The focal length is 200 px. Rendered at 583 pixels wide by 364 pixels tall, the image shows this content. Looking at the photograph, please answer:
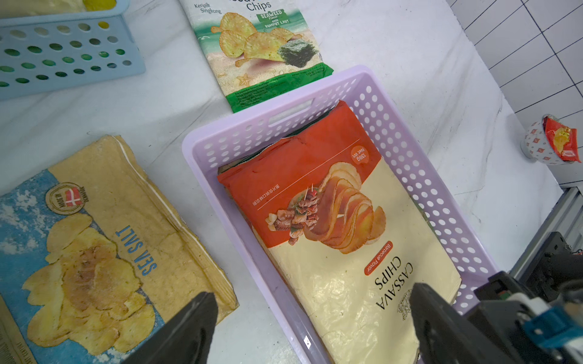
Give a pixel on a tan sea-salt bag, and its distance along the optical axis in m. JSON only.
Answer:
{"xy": [88, 245], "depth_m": 0.186}

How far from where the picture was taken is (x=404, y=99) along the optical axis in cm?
40.7

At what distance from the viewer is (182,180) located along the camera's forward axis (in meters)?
0.242

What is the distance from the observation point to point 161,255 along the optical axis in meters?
0.201

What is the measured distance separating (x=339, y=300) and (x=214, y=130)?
0.199 m

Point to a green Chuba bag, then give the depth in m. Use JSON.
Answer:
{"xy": [261, 47], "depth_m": 0.309}

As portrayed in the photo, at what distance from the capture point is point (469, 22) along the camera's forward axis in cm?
56.8

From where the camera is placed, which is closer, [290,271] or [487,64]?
[290,271]

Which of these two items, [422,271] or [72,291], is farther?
[422,271]

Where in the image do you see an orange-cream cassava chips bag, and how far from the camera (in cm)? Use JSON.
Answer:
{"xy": [331, 220], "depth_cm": 23.1}

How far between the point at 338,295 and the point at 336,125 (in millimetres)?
187

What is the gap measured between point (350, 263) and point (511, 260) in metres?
0.407

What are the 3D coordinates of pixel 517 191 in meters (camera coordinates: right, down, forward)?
(0.490, 0.017, 0.463)

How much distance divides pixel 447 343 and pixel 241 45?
36.1 cm

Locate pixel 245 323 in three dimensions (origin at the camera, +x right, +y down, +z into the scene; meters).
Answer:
(-0.063, 0.147, 0.228)

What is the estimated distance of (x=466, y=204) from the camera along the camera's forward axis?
397 millimetres

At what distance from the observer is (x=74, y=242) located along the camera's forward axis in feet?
0.599

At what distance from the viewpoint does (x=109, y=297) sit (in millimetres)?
184

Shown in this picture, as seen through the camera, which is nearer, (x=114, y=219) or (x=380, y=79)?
(x=114, y=219)

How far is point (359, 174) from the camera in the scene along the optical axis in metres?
0.262
